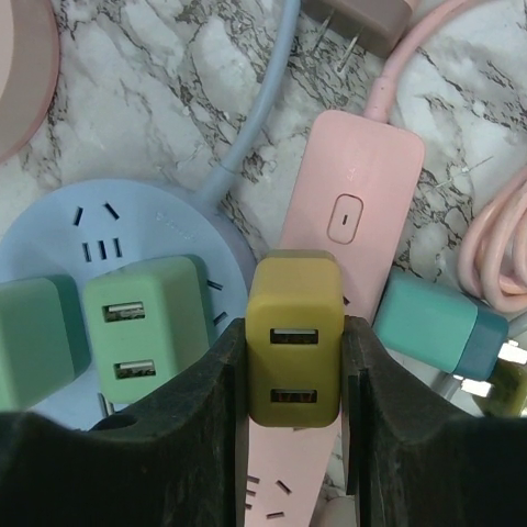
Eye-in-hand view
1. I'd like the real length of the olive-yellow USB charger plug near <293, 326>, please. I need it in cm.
5.3 centimeters.
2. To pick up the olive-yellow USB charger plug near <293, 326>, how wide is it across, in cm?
2.4 centimeters.
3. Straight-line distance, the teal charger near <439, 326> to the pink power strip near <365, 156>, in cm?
6.8 centimeters.
